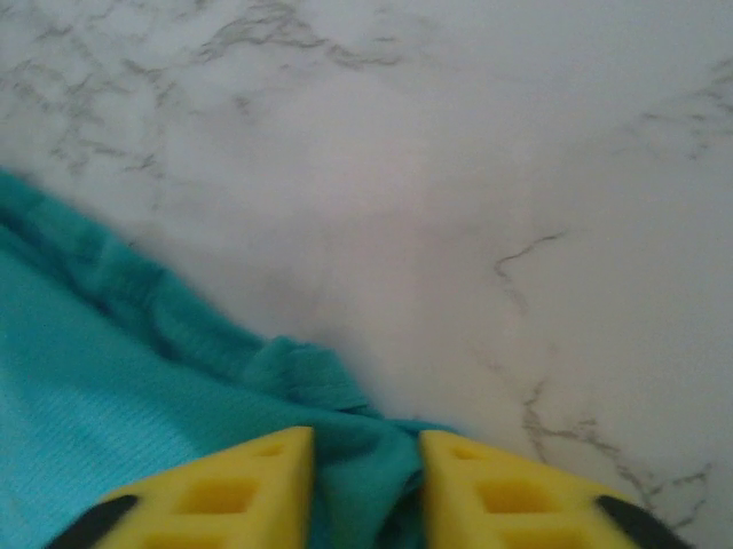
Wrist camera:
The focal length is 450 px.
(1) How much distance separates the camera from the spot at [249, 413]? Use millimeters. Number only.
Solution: 104
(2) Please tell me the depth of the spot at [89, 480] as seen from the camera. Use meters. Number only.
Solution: 0.127
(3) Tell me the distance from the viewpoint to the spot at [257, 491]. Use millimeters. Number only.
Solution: 66
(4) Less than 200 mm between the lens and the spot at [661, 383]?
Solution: yes
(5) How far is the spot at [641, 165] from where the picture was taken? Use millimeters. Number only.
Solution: 77
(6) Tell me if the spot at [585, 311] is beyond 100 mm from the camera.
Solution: no
